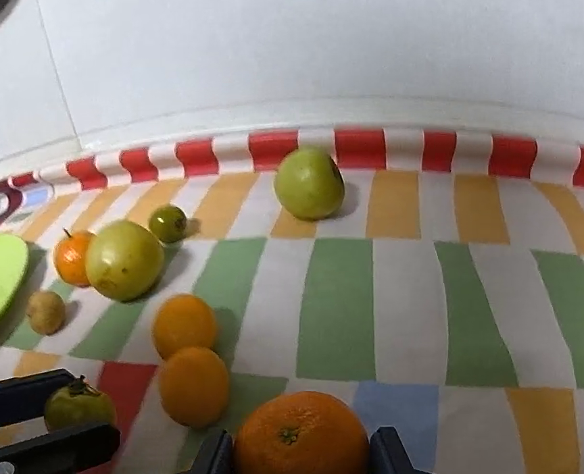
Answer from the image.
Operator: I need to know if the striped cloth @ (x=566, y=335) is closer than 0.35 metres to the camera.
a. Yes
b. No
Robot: a
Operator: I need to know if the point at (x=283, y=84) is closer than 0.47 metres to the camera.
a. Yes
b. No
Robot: a
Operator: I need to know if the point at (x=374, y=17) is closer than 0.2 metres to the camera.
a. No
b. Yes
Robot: a
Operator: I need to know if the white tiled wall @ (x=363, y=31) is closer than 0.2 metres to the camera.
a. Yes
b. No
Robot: b
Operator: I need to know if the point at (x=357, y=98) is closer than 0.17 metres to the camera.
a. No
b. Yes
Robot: a
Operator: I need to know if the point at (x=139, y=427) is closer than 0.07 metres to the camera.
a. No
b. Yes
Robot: a
